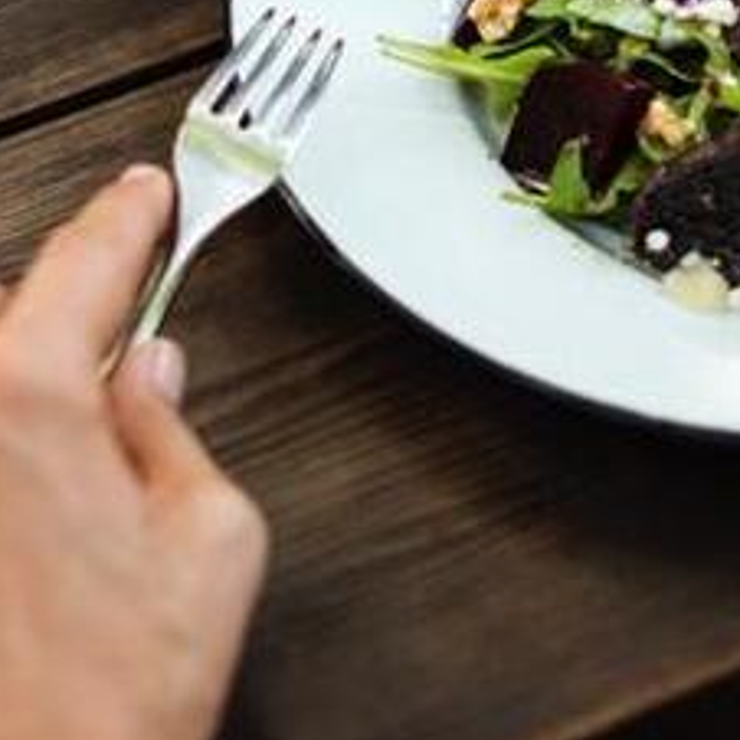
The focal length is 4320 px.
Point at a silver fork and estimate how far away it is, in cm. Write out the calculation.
Pixel: (237, 145)
Edge pixels: (126, 345), (296, 18)
Apparent span = √((296 - 126)² + (345 - 18)²) = 369 px
True span ≈ 8.3 cm
Distance = focal length × true span / apparent span = 4320 × 8.3 / 369 = 97.2 cm
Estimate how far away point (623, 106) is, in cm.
97.1
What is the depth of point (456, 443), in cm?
94.8
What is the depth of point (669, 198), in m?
0.958
